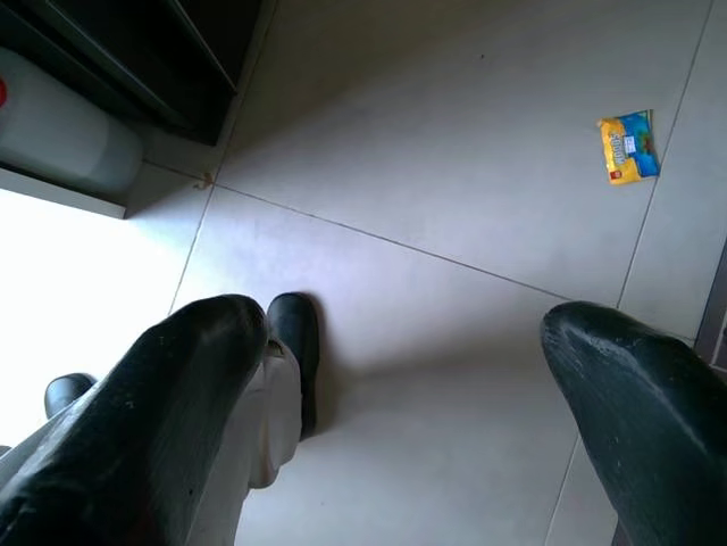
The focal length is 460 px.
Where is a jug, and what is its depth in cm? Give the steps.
Position in the image: (56, 138)
Edges: (28, 173), (79, 95)
Apparent size = sqrt((79 - 28)**2 + (173 - 95)**2) = 93 px
Actual size ~ 10.0 cm
Depth = focal length * actual size / apparent size = 460 * 10.0 / 93 = 49.5 cm
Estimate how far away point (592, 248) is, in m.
0.62
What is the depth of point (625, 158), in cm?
62.4
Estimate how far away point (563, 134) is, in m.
0.62
